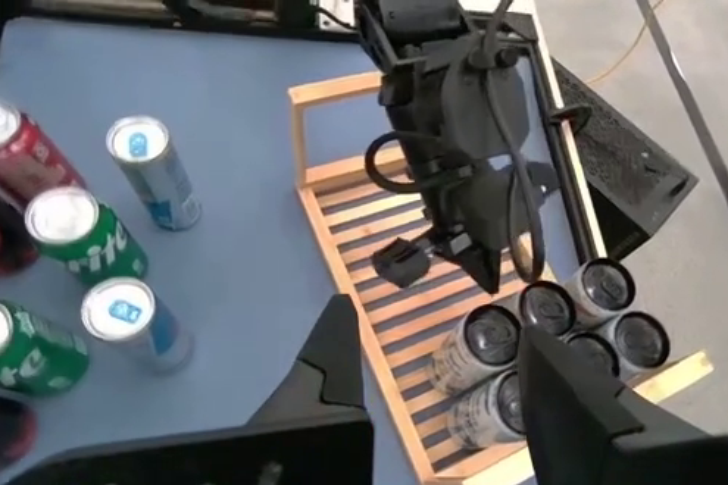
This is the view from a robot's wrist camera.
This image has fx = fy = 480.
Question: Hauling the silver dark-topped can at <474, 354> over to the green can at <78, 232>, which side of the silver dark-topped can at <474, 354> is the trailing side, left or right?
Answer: Right.

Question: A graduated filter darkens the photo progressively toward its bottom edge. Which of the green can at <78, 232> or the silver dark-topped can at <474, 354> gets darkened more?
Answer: The silver dark-topped can.

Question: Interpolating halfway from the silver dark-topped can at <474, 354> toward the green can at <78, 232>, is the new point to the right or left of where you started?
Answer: Left.

